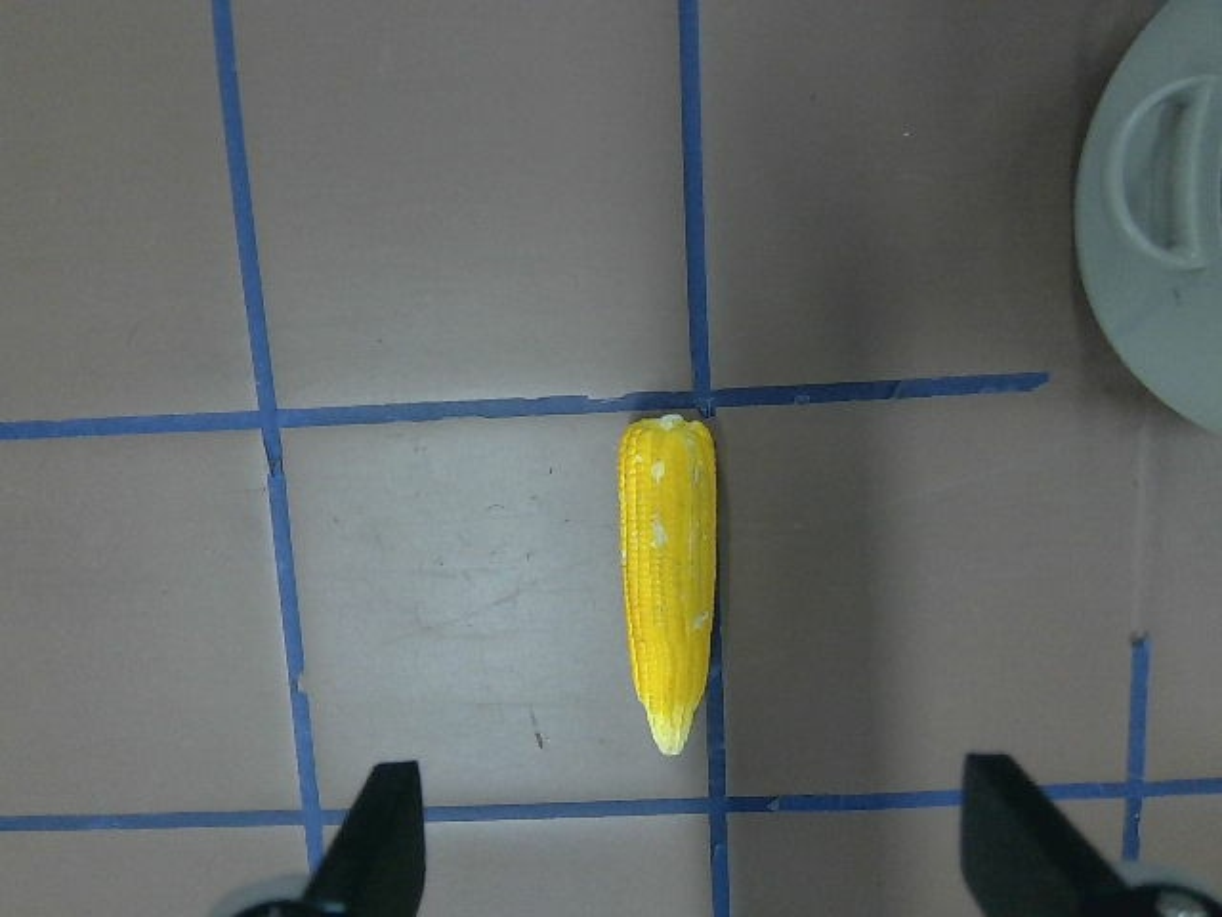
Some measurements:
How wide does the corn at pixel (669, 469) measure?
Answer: About 0.045 meters.
